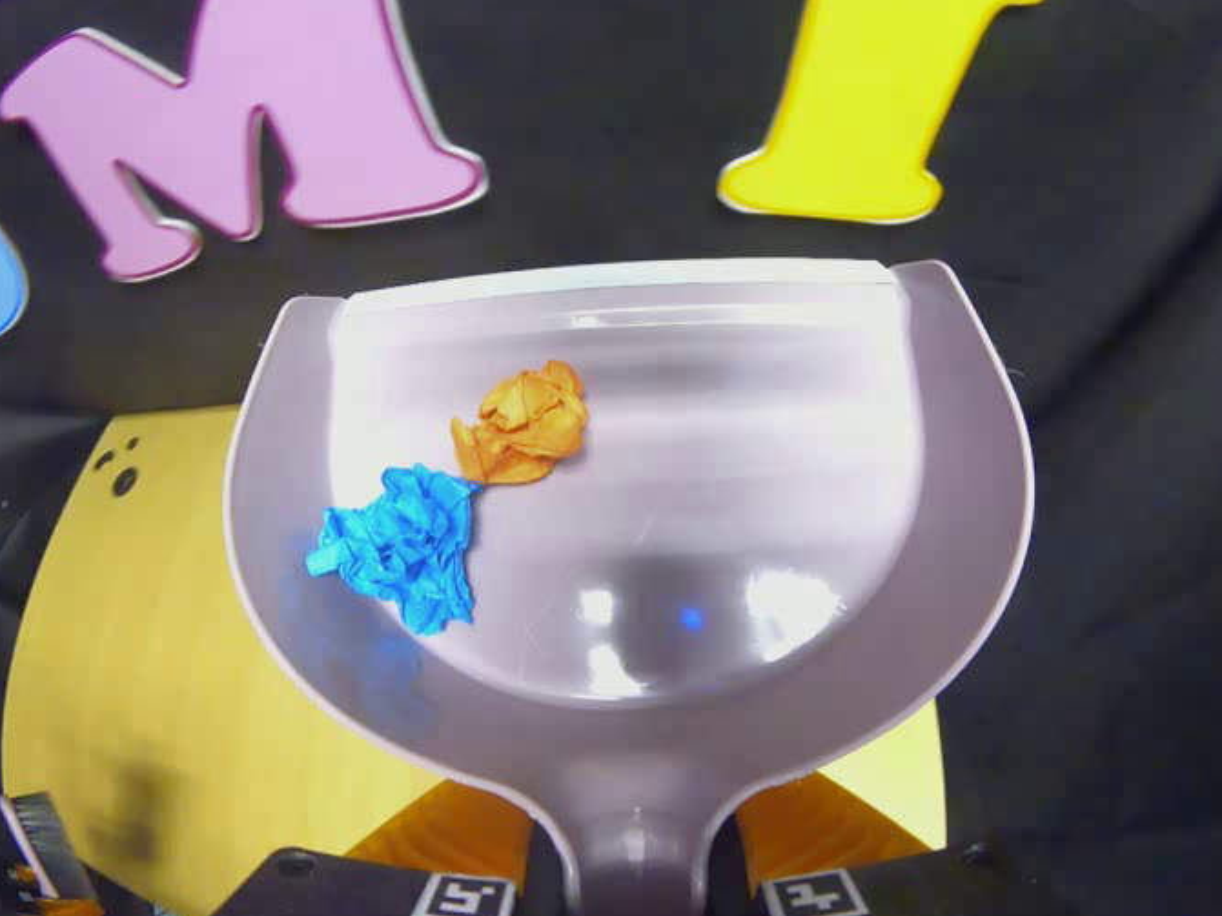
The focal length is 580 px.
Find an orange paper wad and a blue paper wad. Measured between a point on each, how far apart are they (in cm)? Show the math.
Orange paper wad: pixel (523, 423), depth ≈ 14.8 cm
Blue paper wad: pixel (403, 547), depth ≈ 14.3 cm
Gap across the image ≈ 4.8 cm
Depth gap = 14.8 - 14.3 = 0.5 cm
Distance = √(gap across the image² + depth gap²) = √(4.8² + 0.5²) = 4.8 cm
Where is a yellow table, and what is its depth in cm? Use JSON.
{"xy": [173, 681], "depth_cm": 43.4}
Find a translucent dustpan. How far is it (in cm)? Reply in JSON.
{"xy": [720, 538], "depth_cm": 14.2}
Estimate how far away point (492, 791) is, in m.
0.090
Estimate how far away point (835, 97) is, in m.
0.237
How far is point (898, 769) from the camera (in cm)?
37.3
